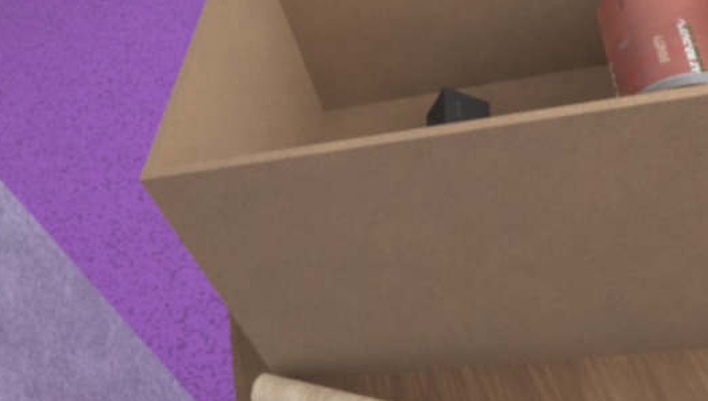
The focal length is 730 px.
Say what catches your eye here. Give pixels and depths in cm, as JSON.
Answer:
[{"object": "can", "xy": [664, 30], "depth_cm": 45.0}]

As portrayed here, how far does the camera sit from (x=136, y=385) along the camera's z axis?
1.23m

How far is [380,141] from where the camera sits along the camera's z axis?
1.167 feet

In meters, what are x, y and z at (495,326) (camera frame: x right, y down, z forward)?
(0.090, 0.080, 0.469)

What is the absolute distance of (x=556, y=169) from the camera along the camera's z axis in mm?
360

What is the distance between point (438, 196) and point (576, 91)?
33.0 centimetres

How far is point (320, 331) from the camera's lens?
0.49 m

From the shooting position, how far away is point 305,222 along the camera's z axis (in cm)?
40.3

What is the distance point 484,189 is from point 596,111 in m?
0.07

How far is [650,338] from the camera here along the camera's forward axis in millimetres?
467

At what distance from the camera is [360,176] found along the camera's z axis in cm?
37.3

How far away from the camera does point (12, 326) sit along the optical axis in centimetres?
92.8

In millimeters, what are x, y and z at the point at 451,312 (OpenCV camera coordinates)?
(61, 70, 460)
